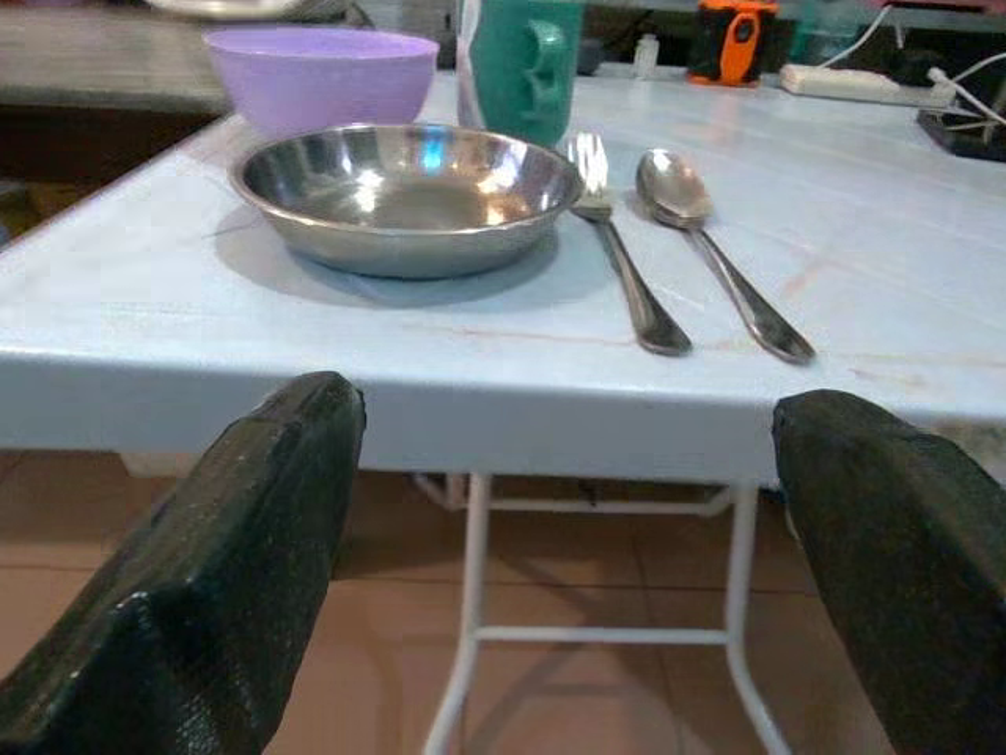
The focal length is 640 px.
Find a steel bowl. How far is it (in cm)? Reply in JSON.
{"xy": [374, 200], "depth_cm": 31.8}
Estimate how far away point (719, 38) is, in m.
0.707
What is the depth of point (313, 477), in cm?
7.8
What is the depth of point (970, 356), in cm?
23.8
